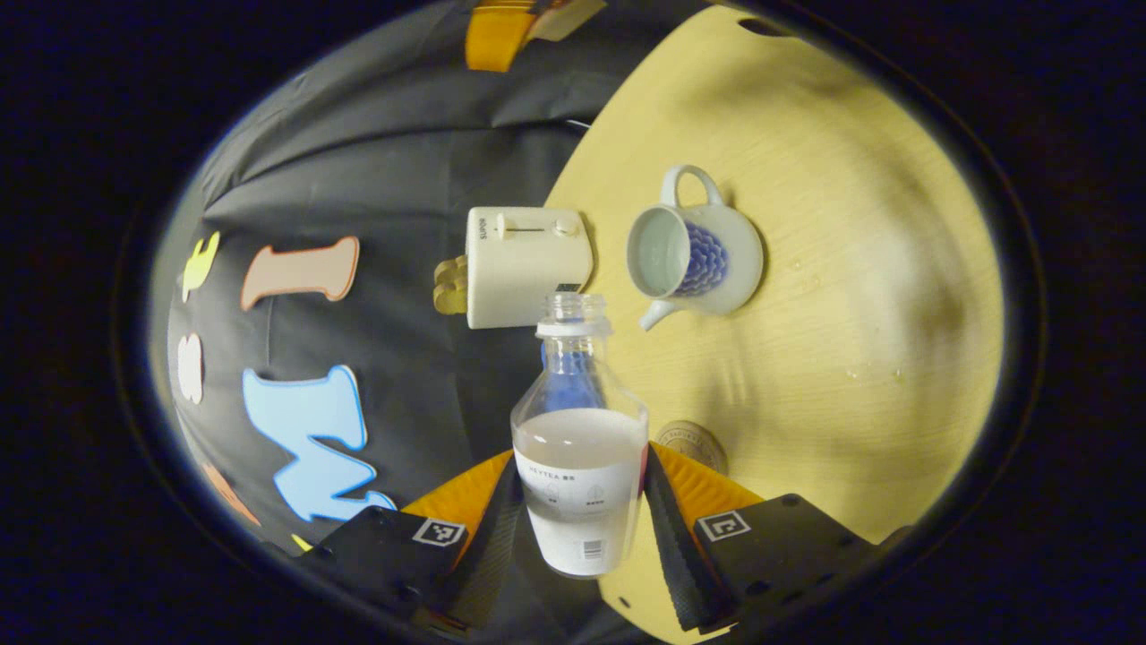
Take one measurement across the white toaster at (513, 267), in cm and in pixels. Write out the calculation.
Real span ≈ 16.2 cm
Edges: (466, 267), (593, 267)
Apparent span = 593 - 466 = 127 px
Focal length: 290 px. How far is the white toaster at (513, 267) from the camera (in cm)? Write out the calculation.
Depth = focal length · real span / apparent span = 290 · 16.2 / 127 = 37.0 cm
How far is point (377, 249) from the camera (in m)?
0.44
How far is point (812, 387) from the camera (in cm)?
12.4
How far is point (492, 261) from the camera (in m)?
0.33
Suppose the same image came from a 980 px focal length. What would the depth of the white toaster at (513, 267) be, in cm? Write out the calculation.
Depth = focal length · real span / apparent span = 980 · 16.2 / 127 = 125.0 cm
